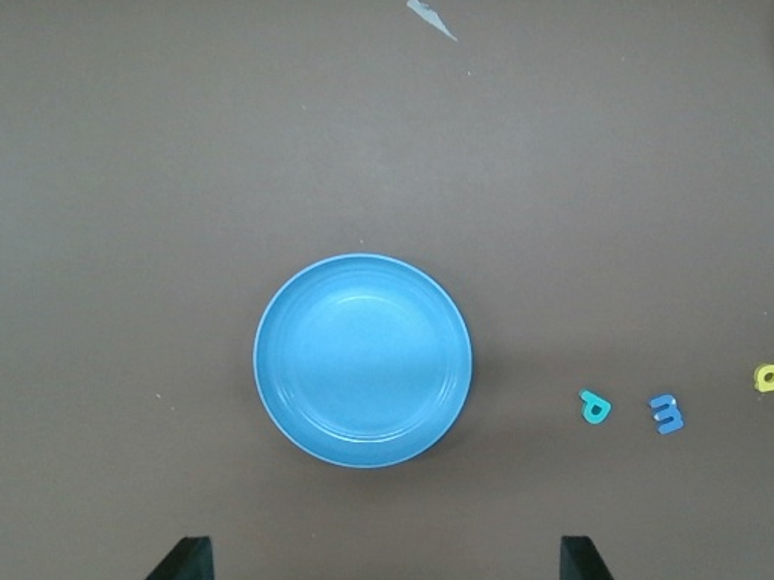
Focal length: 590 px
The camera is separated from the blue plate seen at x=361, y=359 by 55.1 cm.
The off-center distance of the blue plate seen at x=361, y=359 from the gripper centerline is 5.1 cm to the left.
